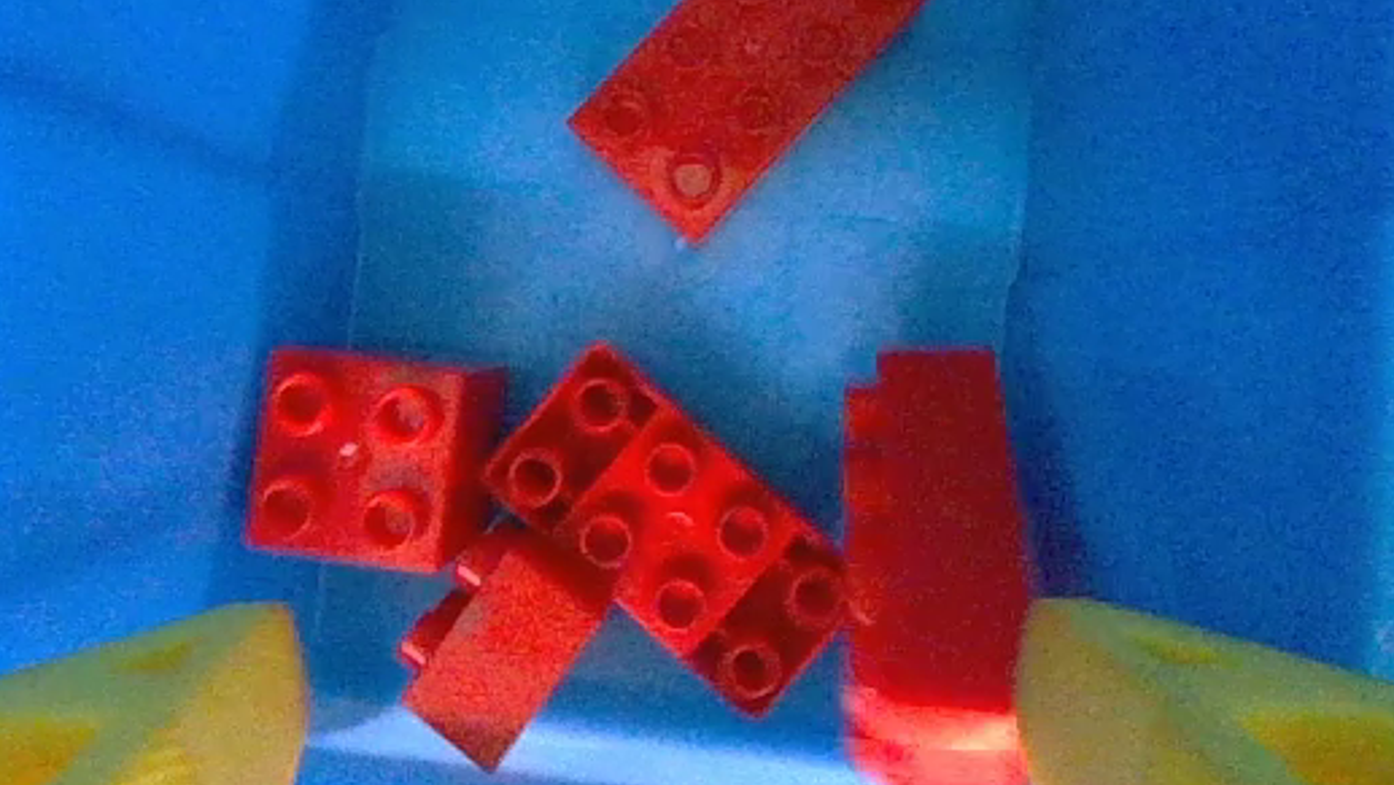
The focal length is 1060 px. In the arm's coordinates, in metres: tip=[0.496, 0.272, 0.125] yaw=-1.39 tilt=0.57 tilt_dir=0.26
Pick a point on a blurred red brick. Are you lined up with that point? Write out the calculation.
Blurred red brick: at (936, 551)
Where the gripper would land: (681, 533)
Gap right in the image ~ 0.040 m
Gap up in the image ~ -0.002 m
Image right, in the arm's axes = (cos(yaw), sin(yaw)) = (cos(-1.39), sin(-1.39)) = (0.180, -0.984)
Image up, in the arm's axes = (-sin(yaw), cos(yaw)) = (0.984, 0.180)
Move = gap right * image right + gap up * image up = 0.040 * (0.180, -0.984) + (-0.002) * (0.984, 0.180) = (0.005, -0.040) m
Goal = tip + move = (0.496, 0.272) + (0.005, -0.040) = (0.501, 0.232) m
Distance to move = sqrt(0.005**2 + (-0.040)**2) = 0.040 m
Lined up (within 0.02 m)? 0.040 >= 0.02, so no
